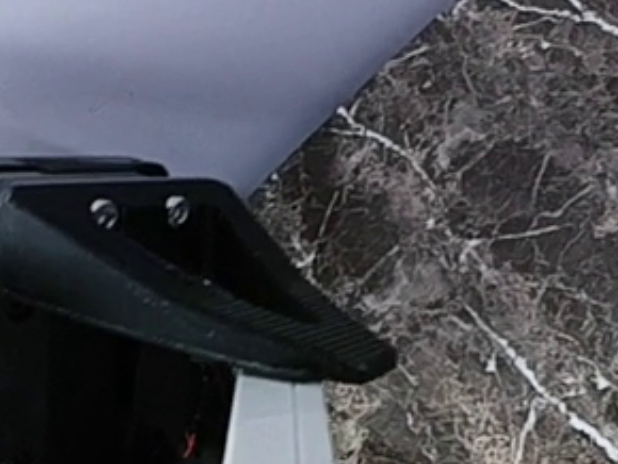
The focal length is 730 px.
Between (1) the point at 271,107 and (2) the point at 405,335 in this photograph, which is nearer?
(2) the point at 405,335

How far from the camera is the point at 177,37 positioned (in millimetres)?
611

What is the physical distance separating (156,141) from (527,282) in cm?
37.5

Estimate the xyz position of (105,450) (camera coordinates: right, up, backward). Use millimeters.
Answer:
(-53, -56, -179)

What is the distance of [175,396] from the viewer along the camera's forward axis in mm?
195

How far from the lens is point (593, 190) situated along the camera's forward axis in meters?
0.424

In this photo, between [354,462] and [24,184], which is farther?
[354,462]

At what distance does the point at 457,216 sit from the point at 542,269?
8.5cm

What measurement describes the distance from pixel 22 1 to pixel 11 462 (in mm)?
493

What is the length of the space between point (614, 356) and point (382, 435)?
154 mm

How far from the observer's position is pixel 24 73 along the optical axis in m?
0.586

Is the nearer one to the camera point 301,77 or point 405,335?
point 405,335

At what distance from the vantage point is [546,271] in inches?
16.56

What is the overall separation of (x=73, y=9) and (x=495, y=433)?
1.511ft

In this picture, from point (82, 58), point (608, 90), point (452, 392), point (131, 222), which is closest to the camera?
point (131, 222)

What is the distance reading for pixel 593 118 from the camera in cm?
45.2

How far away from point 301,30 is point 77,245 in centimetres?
54.3

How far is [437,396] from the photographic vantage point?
428mm

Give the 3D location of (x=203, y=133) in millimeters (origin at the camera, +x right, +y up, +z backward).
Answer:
(-97, 92, -669)

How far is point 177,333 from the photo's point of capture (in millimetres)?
126

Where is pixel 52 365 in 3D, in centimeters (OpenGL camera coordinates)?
(-6.0, -3.0, -16.0)

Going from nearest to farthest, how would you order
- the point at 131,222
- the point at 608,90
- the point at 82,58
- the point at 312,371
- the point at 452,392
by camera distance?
the point at 312,371
the point at 131,222
the point at 452,392
the point at 608,90
the point at 82,58

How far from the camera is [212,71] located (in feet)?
2.090
